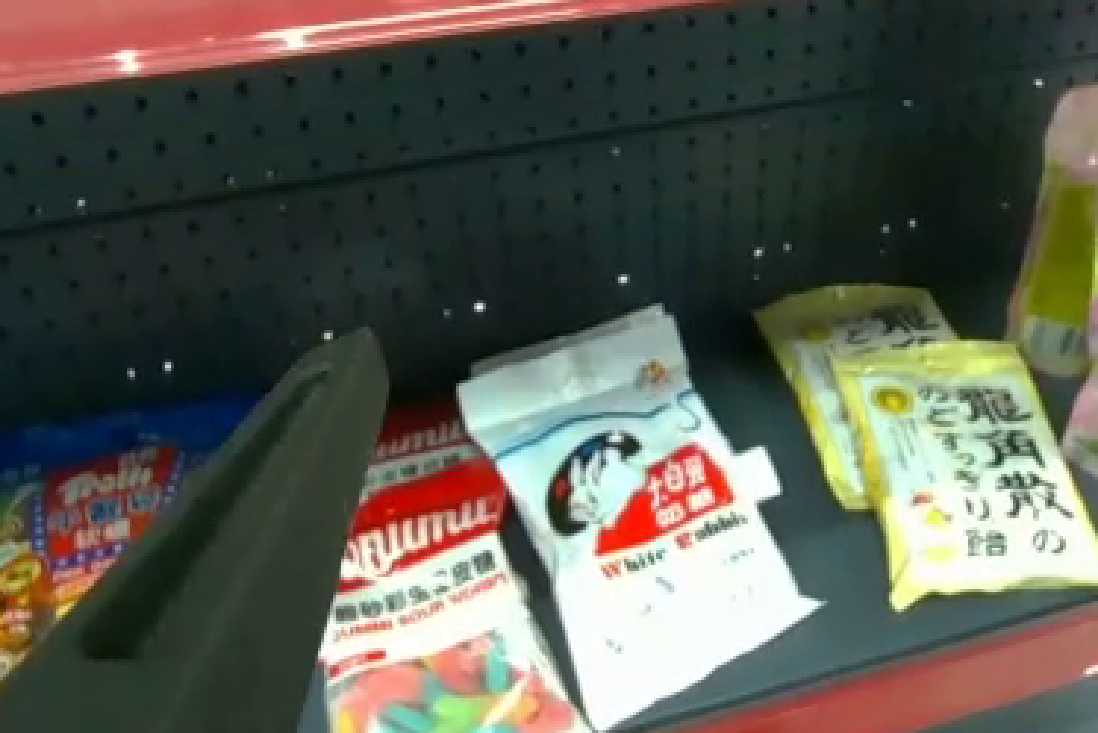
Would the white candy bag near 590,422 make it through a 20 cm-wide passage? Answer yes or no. Yes.
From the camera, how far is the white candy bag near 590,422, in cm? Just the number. 57.3
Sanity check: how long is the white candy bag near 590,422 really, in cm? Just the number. 21.4
